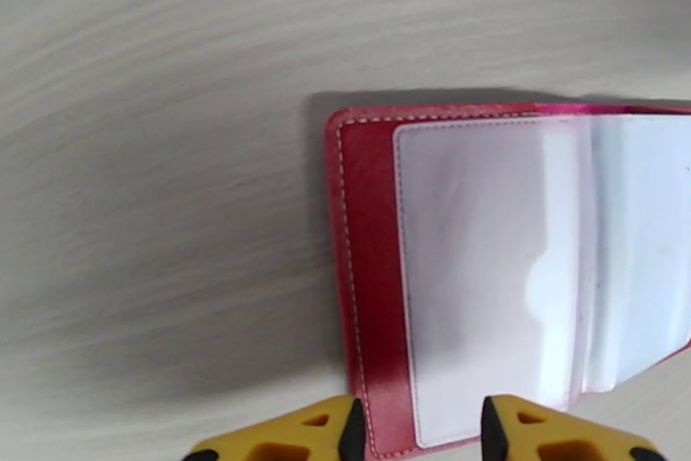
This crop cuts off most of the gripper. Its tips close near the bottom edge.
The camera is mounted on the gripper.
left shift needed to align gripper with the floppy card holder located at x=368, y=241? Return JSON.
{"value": true}

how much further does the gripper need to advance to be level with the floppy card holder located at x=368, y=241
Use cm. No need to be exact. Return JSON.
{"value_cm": 4}

